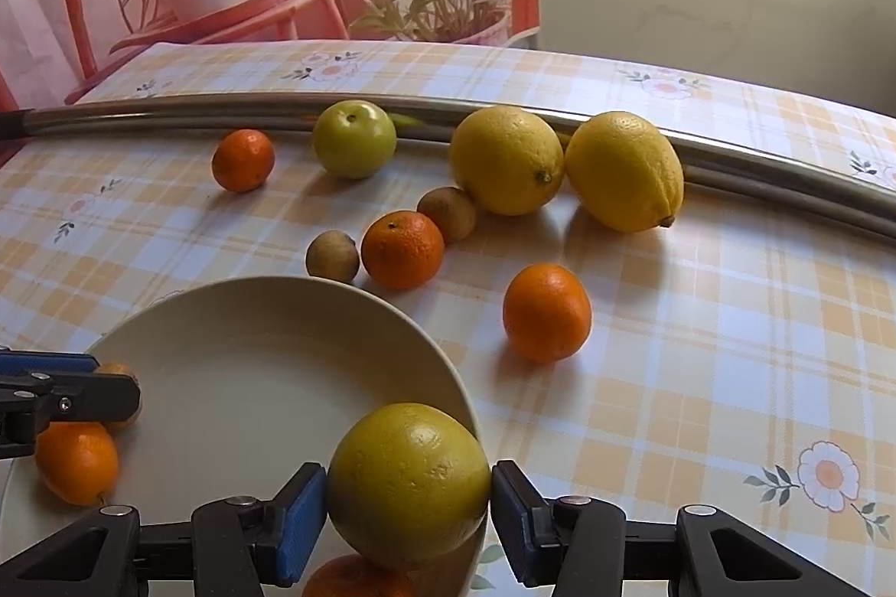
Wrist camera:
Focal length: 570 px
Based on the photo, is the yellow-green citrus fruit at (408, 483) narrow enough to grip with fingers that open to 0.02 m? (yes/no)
No.
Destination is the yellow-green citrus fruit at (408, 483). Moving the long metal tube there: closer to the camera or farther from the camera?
Closer.
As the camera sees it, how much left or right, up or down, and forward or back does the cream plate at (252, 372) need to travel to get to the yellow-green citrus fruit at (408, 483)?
Right by 0.069 m, down by 0.017 m and back by 0.123 m.
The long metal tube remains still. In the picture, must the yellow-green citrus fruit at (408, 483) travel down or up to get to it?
Up.
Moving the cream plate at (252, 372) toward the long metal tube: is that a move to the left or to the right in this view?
Right.
